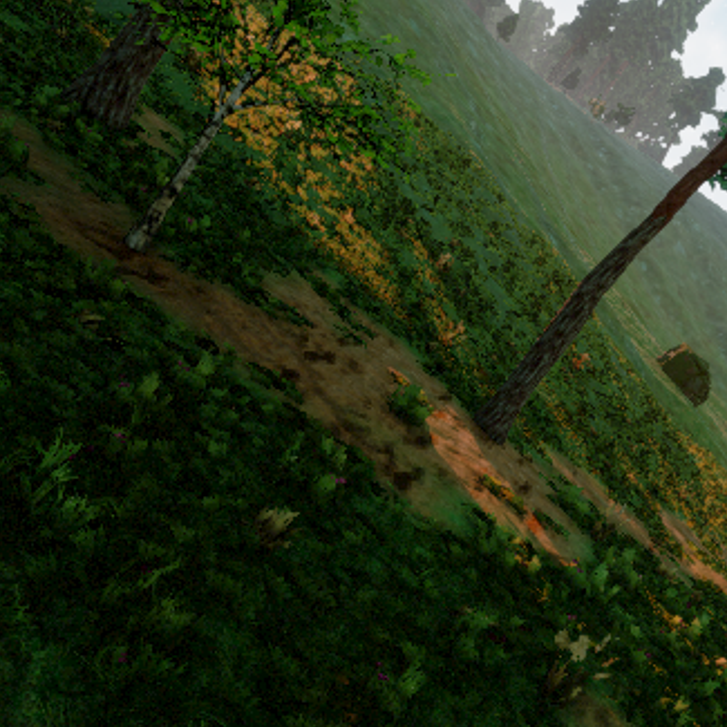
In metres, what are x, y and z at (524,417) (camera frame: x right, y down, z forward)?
(4.64, 1.50, 19.80)

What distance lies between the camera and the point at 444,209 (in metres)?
29.1

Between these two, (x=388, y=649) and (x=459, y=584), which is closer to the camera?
(x=388, y=649)

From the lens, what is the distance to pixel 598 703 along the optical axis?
702 centimetres

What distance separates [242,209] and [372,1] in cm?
3742

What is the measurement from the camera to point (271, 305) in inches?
475

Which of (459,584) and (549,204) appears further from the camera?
(549,204)

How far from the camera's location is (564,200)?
66563mm

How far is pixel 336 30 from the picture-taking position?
842cm

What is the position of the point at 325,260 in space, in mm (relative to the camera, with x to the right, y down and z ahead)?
(-801, -2609, 18304)

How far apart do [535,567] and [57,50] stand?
14.4 metres

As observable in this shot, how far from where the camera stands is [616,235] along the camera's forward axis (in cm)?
7226

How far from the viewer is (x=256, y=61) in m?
9.35

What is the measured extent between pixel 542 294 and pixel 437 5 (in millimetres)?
49580

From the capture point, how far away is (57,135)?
1222 centimetres

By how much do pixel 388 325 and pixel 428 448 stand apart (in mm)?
6759

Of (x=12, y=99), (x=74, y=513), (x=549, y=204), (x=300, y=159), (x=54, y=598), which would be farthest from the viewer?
(x=549, y=204)

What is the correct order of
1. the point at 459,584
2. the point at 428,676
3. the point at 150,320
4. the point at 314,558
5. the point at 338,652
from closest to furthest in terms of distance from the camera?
the point at 338,652, the point at 428,676, the point at 314,558, the point at 459,584, the point at 150,320

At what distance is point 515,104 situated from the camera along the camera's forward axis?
74.6 metres

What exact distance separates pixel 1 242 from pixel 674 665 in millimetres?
9181

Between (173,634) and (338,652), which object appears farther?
(338,652)

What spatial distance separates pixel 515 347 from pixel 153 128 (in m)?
13.8

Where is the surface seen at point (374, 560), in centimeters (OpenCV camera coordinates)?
(17, 183, 689)
